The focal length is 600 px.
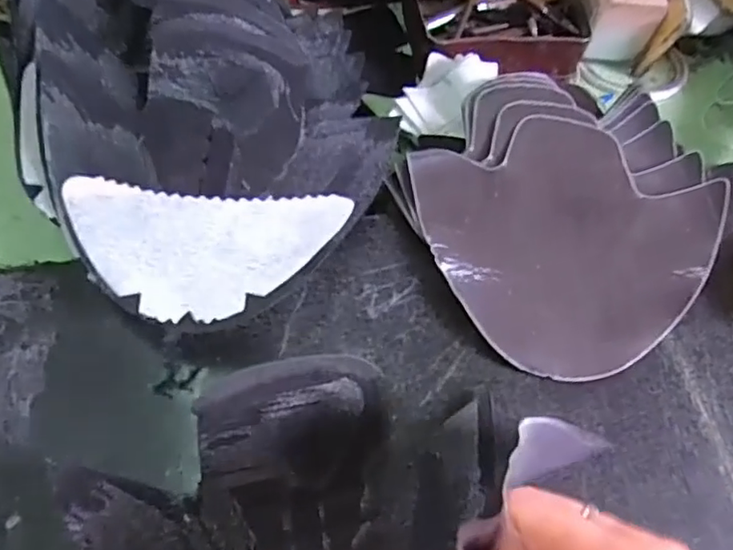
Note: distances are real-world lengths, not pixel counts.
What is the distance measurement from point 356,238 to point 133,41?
178 millimetres

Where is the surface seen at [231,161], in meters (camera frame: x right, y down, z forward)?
(-0.077, -0.065, 0.345)

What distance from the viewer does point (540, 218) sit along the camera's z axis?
356 mm

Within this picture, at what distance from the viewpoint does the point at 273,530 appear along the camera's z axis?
277 millimetres

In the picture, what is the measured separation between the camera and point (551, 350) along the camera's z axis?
321mm

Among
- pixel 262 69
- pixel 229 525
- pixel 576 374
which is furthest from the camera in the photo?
pixel 262 69

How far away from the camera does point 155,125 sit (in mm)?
345

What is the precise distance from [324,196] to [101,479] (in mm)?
177

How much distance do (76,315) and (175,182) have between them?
8.8 centimetres

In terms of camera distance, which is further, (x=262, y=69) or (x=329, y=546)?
(x=262, y=69)

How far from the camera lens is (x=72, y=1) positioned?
36.4cm

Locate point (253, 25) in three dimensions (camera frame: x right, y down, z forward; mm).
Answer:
(-67, -150, 362)

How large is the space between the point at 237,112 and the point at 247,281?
10.9cm

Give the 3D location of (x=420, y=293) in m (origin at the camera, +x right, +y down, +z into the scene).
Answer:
(0.032, 0.010, 0.343)

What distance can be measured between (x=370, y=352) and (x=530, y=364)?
0.286 ft

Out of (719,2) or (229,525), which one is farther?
(719,2)

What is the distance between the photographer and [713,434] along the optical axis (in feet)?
1.03

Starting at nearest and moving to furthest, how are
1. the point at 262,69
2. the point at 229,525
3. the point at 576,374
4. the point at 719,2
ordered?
the point at 229,525 < the point at 576,374 < the point at 262,69 < the point at 719,2

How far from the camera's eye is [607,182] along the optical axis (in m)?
0.37

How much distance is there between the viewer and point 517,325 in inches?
12.86

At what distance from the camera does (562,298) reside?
334mm

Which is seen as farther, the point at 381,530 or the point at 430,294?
the point at 430,294

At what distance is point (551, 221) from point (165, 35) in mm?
247
